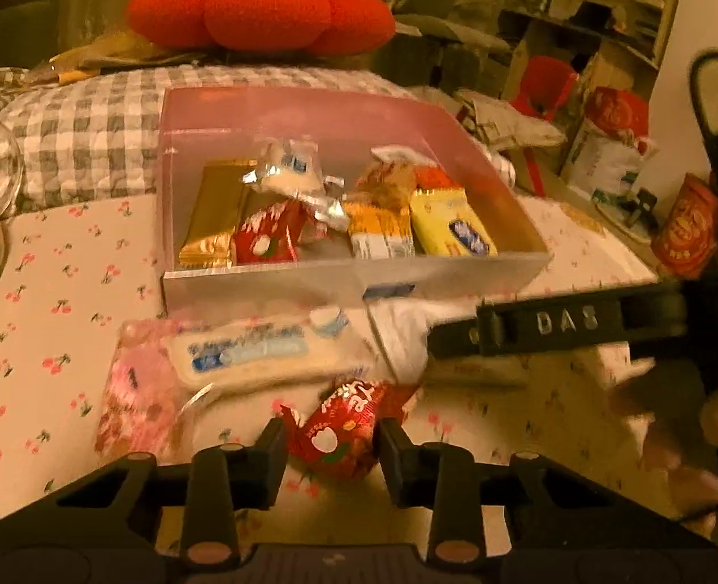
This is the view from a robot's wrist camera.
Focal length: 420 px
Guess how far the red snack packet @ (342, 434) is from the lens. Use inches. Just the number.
5.7

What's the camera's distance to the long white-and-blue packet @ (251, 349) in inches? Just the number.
6.8

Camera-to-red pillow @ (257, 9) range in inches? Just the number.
14.5

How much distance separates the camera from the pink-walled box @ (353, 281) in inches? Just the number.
9.0

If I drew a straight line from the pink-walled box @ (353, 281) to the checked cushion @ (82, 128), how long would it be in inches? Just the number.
10.6

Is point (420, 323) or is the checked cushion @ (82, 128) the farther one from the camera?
checked cushion @ (82, 128)

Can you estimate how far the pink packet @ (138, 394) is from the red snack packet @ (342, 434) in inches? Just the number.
3.3

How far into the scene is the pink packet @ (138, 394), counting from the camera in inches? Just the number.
5.9

